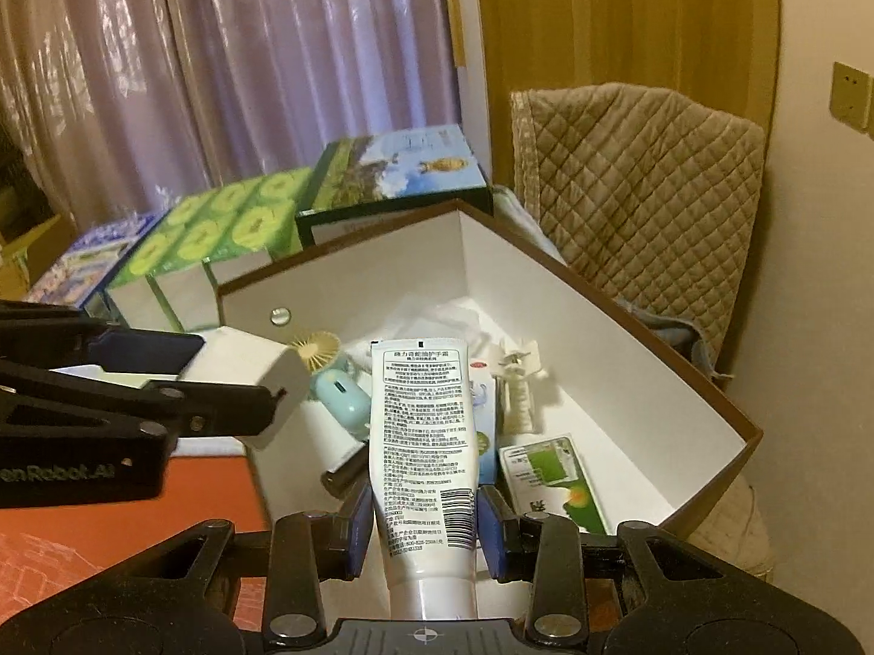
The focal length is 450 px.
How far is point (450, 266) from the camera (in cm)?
44.7
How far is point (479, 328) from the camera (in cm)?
44.3
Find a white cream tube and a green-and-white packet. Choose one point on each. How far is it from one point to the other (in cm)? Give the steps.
White cream tube: pixel (420, 447), depth: about 15.1 cm
Green-and-white packet: pixel (553, 477), depth: about 28.7 cm
Gap in the image plane: about 9.5 cm
Depth gap = 28.7 - 15.1 = 13.6 cm
Distance = sqrt(gap in the image plane^2 + depth gap^2) = sqrt(9.5^2 + 13.6^2) = 16.6 cm
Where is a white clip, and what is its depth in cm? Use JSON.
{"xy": [520, 387], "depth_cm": 34.3}
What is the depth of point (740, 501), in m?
0.579
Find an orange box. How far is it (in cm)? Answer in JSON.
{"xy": [94, 550], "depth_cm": 31.5}
